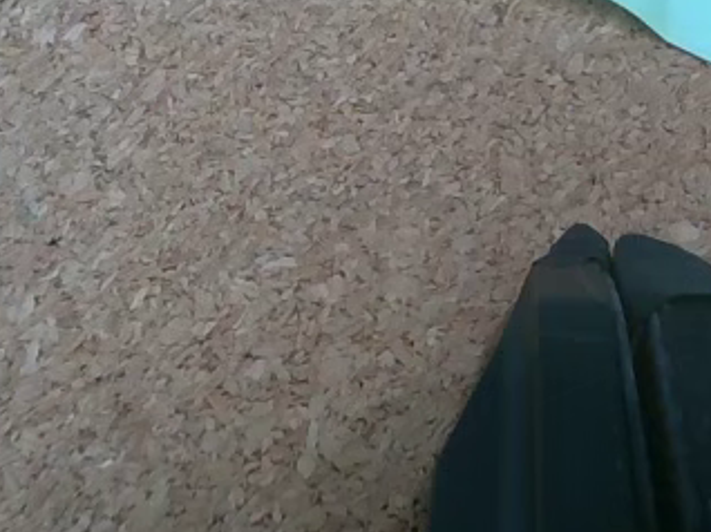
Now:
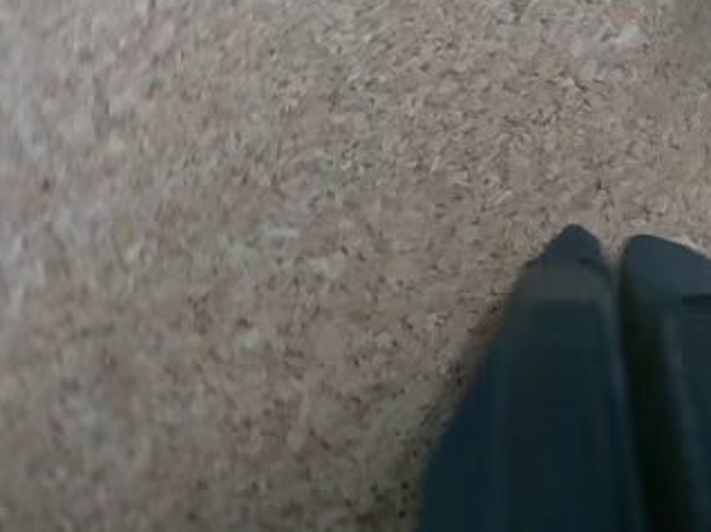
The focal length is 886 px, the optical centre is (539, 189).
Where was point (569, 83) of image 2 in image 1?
[556, 80]
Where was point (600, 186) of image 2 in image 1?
[594, 180]
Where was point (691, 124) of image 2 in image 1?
[685, 105]
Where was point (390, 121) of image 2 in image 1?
[379, 140]
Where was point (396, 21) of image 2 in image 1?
[379, 39]
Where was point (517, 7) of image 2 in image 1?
[499, 9]
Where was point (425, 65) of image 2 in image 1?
[411, 80]
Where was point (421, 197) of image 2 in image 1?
[415, 213]
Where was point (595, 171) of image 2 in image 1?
[589, 165]
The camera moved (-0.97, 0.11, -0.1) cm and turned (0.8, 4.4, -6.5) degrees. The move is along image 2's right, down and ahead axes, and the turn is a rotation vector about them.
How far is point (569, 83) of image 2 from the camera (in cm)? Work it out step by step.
Match in image 1: (556, 80)
Lens distortion: small
Corrected for the turn = (556, 80) rotated by (-0.8, -4.4, 6.5) degrees = (500, 91)
Parallax in x = 500 - 569 = -69 px
Pixels from centre = 500 - 539 = -39 px
Depth = (focal length * move right - pixels from centre * move ahead) / parallax = (886 * (-0.97) - (-39) * (-0.1)) / (-69) = (-859.42 - 3.9) / (-69) = -863.32 / (-69) = 12.5 cm
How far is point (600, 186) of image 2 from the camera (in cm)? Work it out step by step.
Match in image 1: (594, 180)
Lens distortion: small
Corrected for the turn = (594, 180) rotated by (-0.8, -4.4, 6.5) degrees = (526, 195)
Parallax in x = 526 - 600 = -74 px
Pixels from centre = 526 - 539 = -13 px
Depth = (focal length * move right - pixels from centre * move ahead) / parallax = (886 * (-0.97) - (-13) * (-0.1)) / (-74) = (-859.42 - 1.3) / (-74) = -860.72 / (-74) = 11.6 cm
